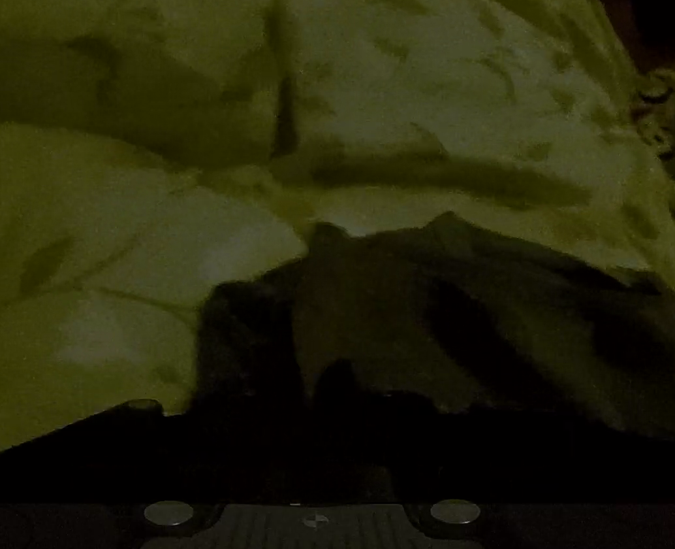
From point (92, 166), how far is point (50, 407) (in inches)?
3.96

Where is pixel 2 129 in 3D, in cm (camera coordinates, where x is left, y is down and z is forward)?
(14.6, -6.3, 17.1)

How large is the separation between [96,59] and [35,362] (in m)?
0.133

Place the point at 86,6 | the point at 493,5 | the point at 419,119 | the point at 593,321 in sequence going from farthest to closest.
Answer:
the point at 493,5, the point at 419,119, the point at 593,321, the point at 86,6

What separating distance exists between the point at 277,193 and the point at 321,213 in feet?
0.085

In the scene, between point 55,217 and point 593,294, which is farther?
point 593,294

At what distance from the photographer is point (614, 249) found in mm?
265

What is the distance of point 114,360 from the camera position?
16.4 cm

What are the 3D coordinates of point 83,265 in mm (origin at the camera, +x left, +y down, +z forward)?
(96, -3, 168)

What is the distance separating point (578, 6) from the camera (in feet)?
1.206

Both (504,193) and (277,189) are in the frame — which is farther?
(504,193)

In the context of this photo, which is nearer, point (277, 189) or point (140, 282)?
point (140, 282)

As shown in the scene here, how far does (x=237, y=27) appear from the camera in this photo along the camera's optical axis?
223mm

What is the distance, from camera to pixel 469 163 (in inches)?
10.37

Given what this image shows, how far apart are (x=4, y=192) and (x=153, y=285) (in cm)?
7.4

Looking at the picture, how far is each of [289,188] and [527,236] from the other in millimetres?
127

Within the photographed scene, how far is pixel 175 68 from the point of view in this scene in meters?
0.205

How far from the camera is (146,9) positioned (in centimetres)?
19.3

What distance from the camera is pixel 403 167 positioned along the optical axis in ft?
0.824

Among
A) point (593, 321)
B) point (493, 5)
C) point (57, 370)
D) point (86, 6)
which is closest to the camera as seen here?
point (57, 370)

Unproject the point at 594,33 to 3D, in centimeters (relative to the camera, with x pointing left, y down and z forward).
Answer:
(-24.7, -22.3, 37.7)

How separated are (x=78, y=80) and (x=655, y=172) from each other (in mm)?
442

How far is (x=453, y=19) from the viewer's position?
0.926 ft
